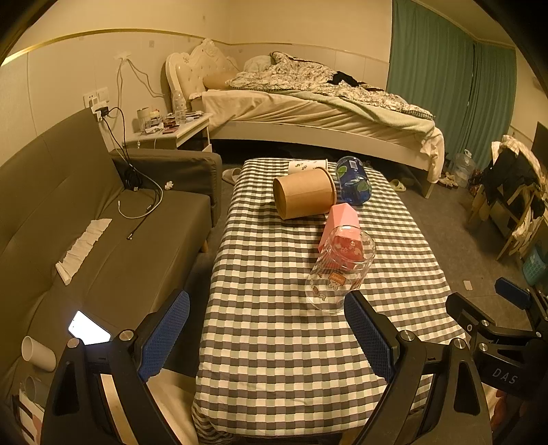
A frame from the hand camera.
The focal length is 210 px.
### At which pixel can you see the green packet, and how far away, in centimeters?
green packet not visible

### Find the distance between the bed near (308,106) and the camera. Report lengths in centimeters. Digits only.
118.9

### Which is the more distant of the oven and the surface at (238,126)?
no oven in view

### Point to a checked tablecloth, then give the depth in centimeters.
(274,342), 22.1 cm

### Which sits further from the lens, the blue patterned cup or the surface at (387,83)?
surface at (387,83)

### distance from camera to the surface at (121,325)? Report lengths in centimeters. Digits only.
40.1

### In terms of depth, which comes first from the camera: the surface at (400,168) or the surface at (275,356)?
surface at (275,356)

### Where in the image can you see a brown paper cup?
(303,192)

